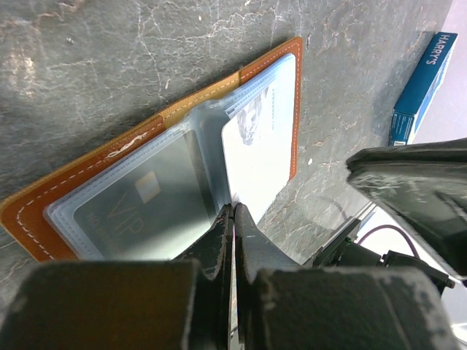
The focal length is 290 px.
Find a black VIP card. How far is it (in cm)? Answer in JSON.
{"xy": [156, 209], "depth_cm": 11.8}
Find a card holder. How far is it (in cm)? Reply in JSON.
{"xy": [22, 209], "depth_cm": 8.1}
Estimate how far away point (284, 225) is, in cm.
26.1
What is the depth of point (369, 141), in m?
0.40
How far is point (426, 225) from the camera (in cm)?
13.9
